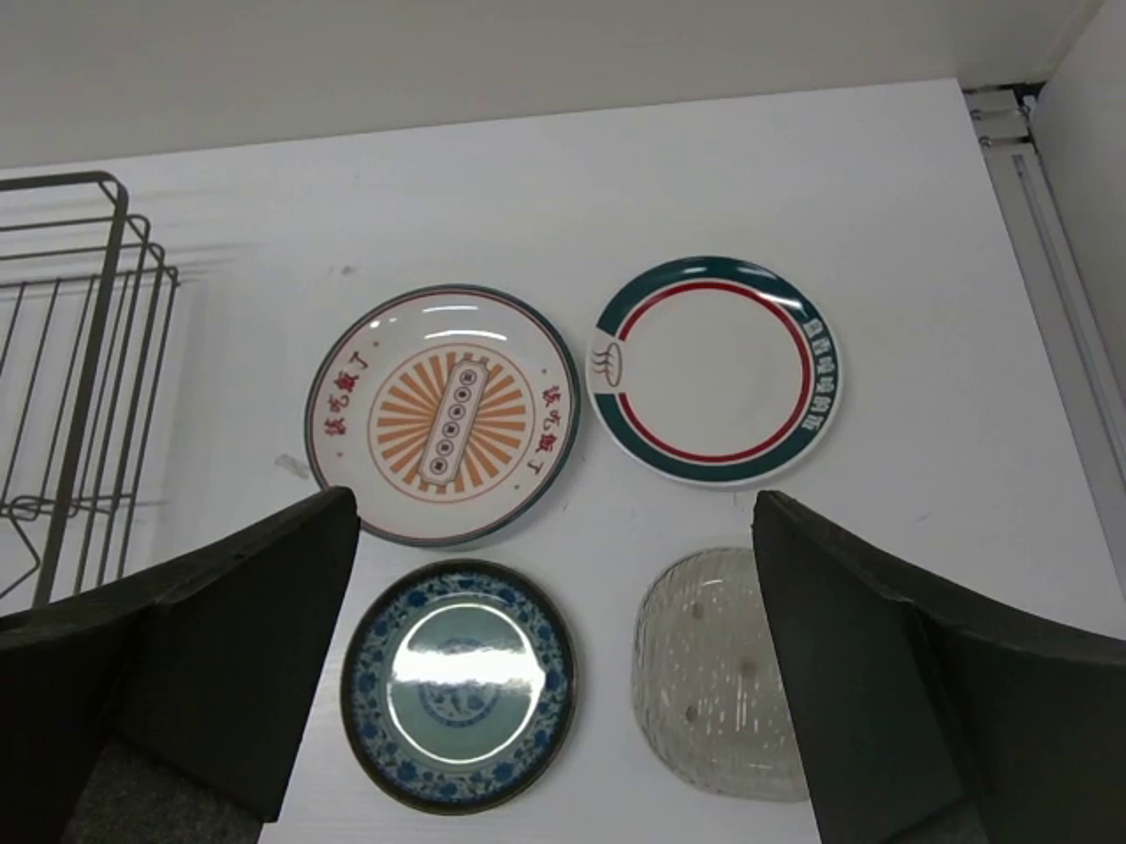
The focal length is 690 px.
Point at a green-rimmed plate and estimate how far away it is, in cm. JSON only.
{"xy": [713, 364], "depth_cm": 50.6}
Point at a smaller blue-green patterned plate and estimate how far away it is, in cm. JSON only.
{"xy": [460, 663], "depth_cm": 44.7}
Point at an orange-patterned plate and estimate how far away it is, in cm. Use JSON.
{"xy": [444, 405], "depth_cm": 51.4}
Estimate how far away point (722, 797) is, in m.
0.409
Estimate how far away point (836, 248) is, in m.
0.533
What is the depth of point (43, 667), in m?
0.063
